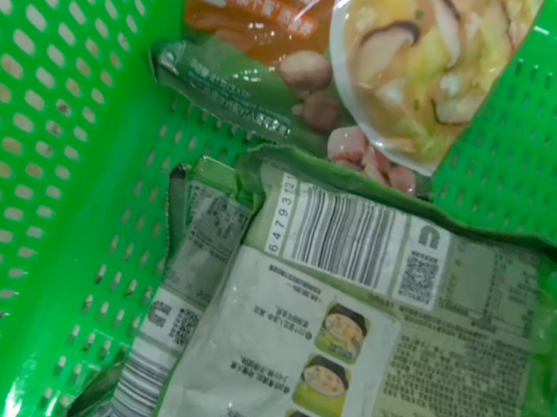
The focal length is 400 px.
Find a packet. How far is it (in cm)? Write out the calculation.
Pixel: (373, 316)
Endpoints: (178, 361), (551, 400)
Apparent span = sqrt((551 - 178)**2 + (400 - 361)**2) = 375 px
True span ~ 12.4 cm
Depth = focal length * true span / apparent span = 400 * 12.4 / 375 = 13.2 cm
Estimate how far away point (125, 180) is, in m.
0.156
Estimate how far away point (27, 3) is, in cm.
10.5
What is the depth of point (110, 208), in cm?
15.4
